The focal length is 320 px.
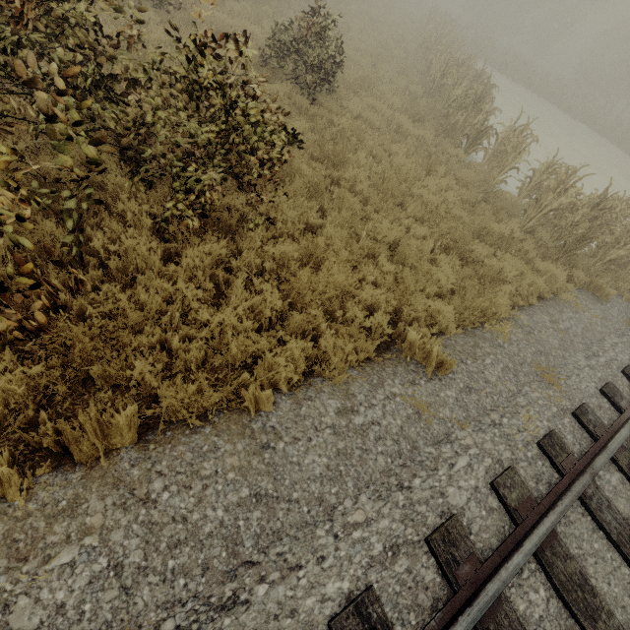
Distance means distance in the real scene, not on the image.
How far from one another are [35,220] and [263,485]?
12.8 feet

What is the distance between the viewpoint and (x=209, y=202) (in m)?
3.87

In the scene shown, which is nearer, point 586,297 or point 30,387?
point 30,387

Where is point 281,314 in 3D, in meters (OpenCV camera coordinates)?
(-0.47, -0.01, 4.39)

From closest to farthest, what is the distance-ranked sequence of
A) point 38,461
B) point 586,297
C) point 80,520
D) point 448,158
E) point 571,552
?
1. point 80,520
2. point 38,461
3. point 571,552
4. point 586,297
5. point 448,158

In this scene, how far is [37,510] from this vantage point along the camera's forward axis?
7.18 feet

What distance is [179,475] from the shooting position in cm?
255

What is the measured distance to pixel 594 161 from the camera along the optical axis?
2344 cm

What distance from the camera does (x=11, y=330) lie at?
2719 mm

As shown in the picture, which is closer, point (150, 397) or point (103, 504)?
point (103, 504)

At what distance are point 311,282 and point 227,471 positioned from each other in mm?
2500

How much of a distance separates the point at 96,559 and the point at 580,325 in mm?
7961

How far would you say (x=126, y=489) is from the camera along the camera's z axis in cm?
240

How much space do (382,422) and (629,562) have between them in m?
2.88

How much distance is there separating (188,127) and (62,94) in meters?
1.39

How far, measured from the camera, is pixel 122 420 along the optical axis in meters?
2.73

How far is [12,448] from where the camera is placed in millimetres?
2512

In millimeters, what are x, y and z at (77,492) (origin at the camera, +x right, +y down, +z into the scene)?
(-1748, 1307, 2316)

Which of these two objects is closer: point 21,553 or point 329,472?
point 21,553

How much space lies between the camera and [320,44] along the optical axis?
300 inches

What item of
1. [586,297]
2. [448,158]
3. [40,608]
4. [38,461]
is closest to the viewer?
[40,608]
